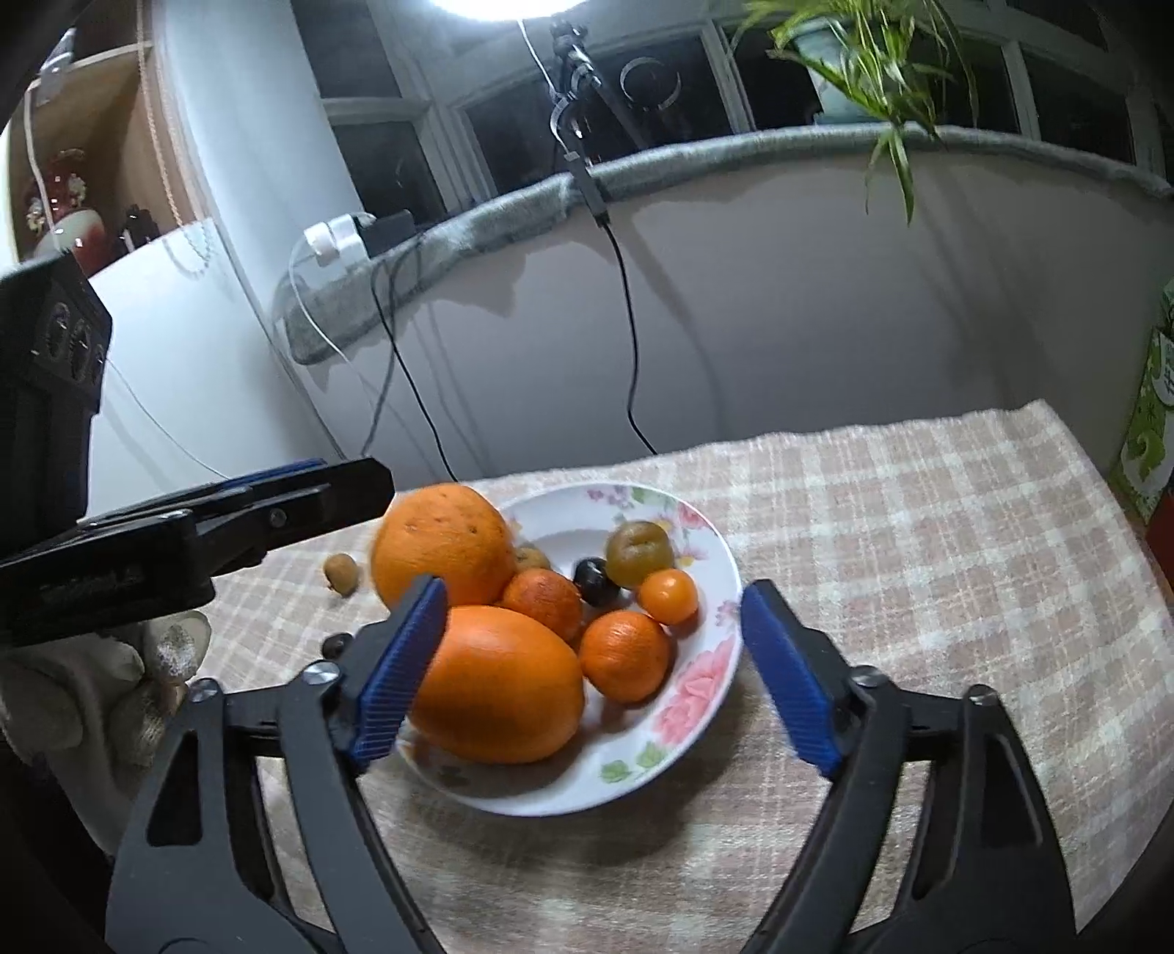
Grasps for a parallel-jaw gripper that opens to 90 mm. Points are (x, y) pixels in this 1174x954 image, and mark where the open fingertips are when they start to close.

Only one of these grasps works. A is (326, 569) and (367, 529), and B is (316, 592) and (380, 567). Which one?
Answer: B

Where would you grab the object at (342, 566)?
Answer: [[325, 601], [368, 557]]

